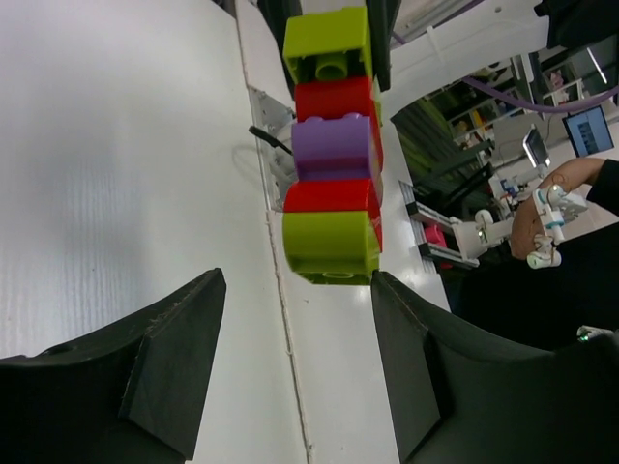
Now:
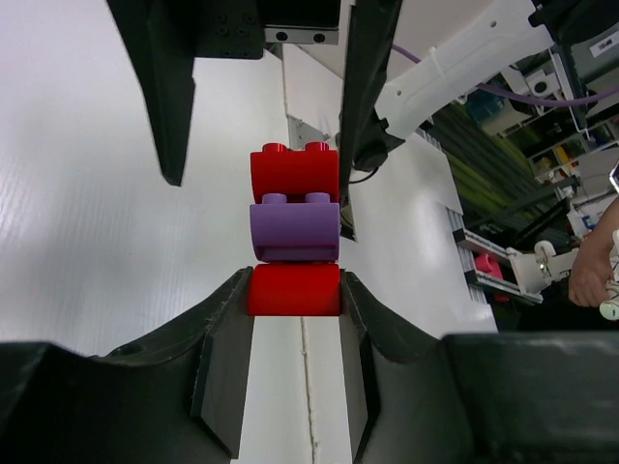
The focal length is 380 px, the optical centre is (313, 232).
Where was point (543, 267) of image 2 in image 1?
[481, 234]
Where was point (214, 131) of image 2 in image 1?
[172, 108]
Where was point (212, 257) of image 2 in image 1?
[187, 261]
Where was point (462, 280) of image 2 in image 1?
[417, 253]
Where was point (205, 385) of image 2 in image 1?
on the gripper
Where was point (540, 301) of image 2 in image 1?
[476, 265]
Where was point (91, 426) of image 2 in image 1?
on the gripper
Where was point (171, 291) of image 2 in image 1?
hidden
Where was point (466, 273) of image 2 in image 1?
[420, 245]
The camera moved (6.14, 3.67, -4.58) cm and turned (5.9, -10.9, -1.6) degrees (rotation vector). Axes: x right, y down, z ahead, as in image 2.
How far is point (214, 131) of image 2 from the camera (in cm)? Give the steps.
Same point in image 1: (172, 108)
Lens distortion: small
Without the rotation = (172, 108) rotated by (-5.9, 10.9, 1.6) degrees = (255, 152)
Parallax in x = 255 − 214 = 41 px
Pixels from centre = 255 − 313 = -58 px
Depth = (focal length × move right − pixels from centre × move ahead) ÷ parallax = (380 × 6.14 − (-58) × (-4.58)) ÷ 41 = (2333.2 − 265.64) ÷ 41 = 2067.56 ÷ 41 = 50.4 cm
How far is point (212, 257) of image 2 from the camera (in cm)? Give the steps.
Same point in image 1: (187, 261)
Lens distortion: small
Without the rotation = (187, 261) rotated by (-5.9, 10.9, 1.6) degrees = (261, 296)
Parallax in x = 261 − 212 = 49 px
Pixels from centre = 261 − 313 = -52 px
Depth = (focal length × move right − pixels from centre × move ahead) ÷ parallax = (380 × 6.14 − (-52) × (-4.58)) ÷ 49 = (2333.2 − 238.16) ÷ 49 = 2095.04 ÷ 49 = 42.8 cm
